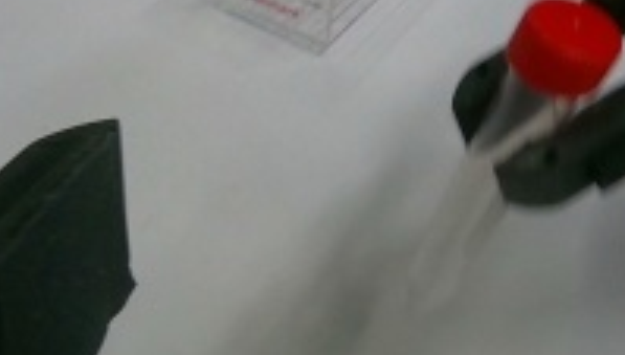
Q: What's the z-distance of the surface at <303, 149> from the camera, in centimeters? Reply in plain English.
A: The distance between the lens and the surface at <303, 149> is 35.1 cm.
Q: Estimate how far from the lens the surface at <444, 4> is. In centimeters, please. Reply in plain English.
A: The surface at <444, 4> sits 45.1 cm from the camera.
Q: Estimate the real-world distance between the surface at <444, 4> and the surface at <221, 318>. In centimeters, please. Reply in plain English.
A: distance from the surface at <444, 4> to the surface at <221, 318> is roughly 27.2 cm
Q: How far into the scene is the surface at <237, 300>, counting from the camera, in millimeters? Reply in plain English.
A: The camera sees the surface at <237, 300> at a depth of 289 mm.
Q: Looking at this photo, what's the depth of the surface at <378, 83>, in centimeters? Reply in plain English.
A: From where the picture was taken, the surface at <378, 83> is about 39.1 cm away.
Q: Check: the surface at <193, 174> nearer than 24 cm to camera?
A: no
